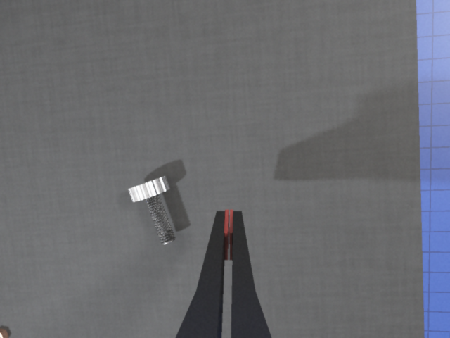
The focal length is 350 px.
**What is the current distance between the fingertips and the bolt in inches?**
2.3

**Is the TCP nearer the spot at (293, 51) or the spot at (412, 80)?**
spot at (293, 51)

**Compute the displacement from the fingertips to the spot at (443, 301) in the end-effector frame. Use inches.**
5.0 to the right, 2.4 down, 0.5 forward

